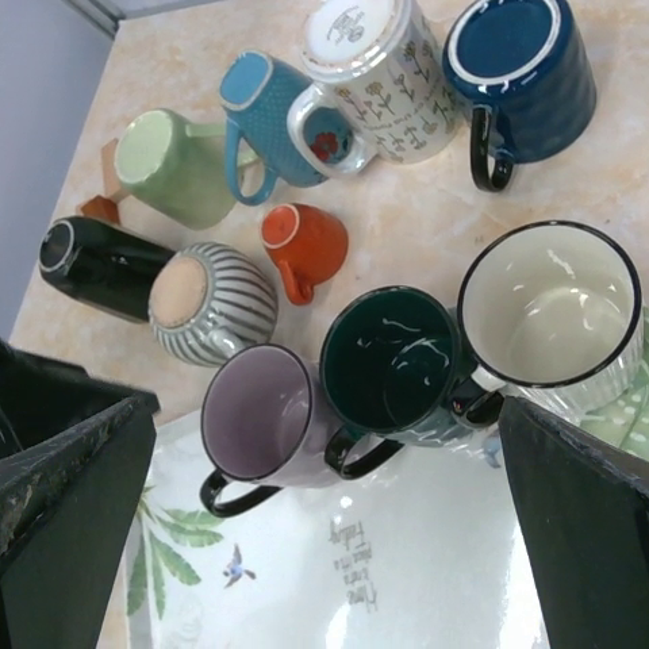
If the gripper stays where it is, which is farther from its fingertips, the green mug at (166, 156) or the leaf-print tray at (303, 573)?
The green mug
Is the orange cup located at a straight-line distance of at most 50cm from the gripper's fingertips? (yes/no)
Yes
